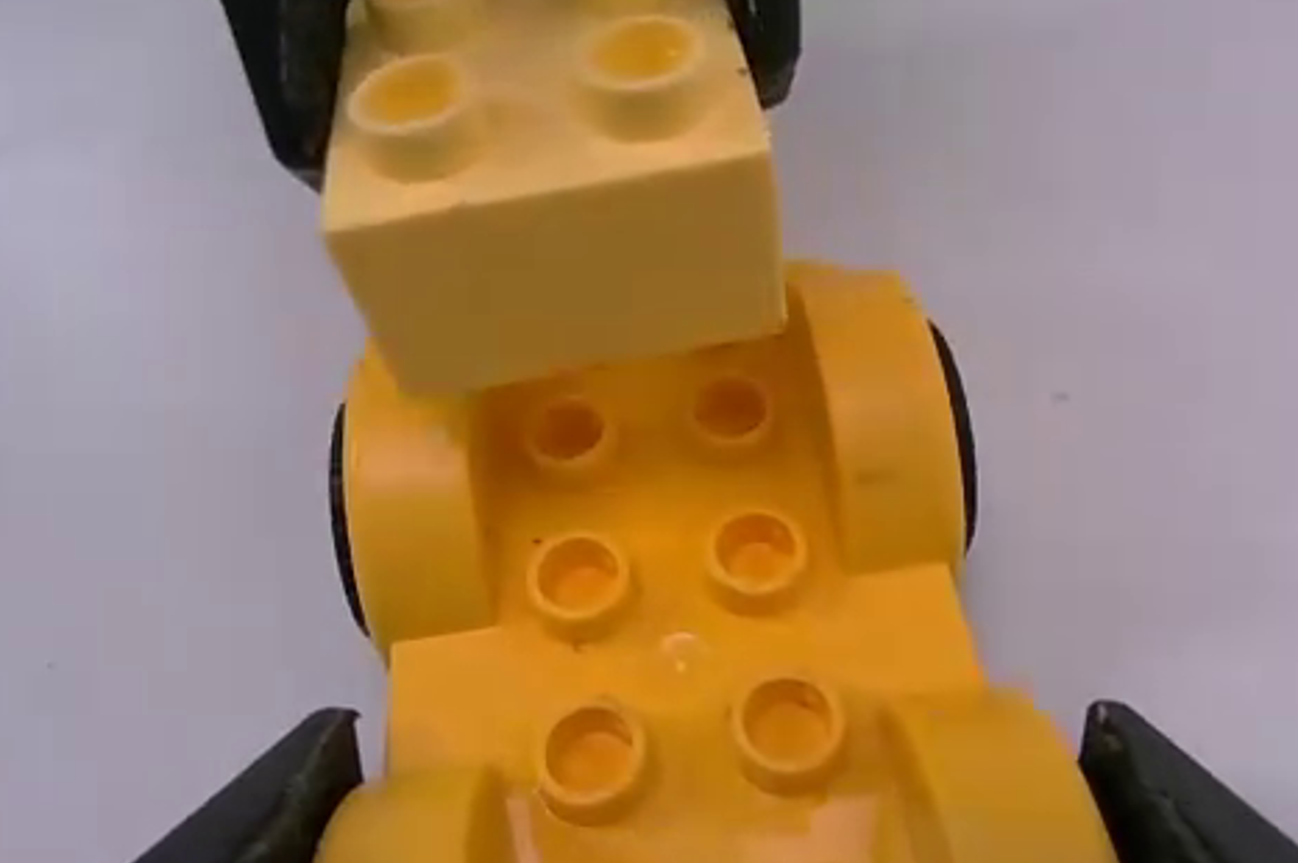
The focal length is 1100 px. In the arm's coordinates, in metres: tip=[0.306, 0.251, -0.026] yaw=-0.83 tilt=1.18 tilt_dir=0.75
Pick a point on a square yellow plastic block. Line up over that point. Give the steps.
Square yellow plastic block: pixel (572, 260)
Where the gripper would land: (732, 772)
Offset right in the image ≈ -0.011 m
Offset up in the image ≈ 0.024 m
Image right, in the arm's axes = (cos(yaw), sin(yaw)) = (cos(-0.83), sin(-0.83)) = (0.675, -0.738)
Image up, in the arm's axes = (-sin(yaw), cos(yaw)) = (0.738, 0.675)
Move = offset right · image right + offset up · image up = -0.011 · (0.675, -0.738) + 0.024 · (0.738, 0.675) = (0.010, 0.024) m
Target = tip + move = (0.306, 0.251) + (0.010, 0.024) = (0.316, 0.275) m
Distance to move = √(0.010² + 0.024²) = 0.026 m
Lined up before the move (within 0.02 m)? 0.026 ≥ 0.02, so no
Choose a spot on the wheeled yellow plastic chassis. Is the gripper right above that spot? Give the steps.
Wheeled yellow plastic chassis: pixel (675, 622)
Where the gripper would land: (732, 772)
Offset right in the image ≈ -0.005 m
Offset up in the image ≈ 0.010 m
Image right, in the arm's axes = (cos(yaw), sin(yaw)) = (cos(-0.83), sin(-0.83)) = (0.675, -0.738)
Image up, in the arm's axes = (-sin(yaw), cos(yaw)) = (0.738, 0.675)
Move = offset right · image right + offset up · image up = -0.005 · (0.675, -0.738) + 0.010 · (0.738, 0.675) = (0.004, 0.010) m
Target = tip + move = (0.306, 0.251) + (0.004, 0.010) = (0.310, 0.261) m
Distance to move = √(0.004² + 0.010²) = 0.011 m
Lined up (within 0.02 m)? 0.011 < 0.02, so yes
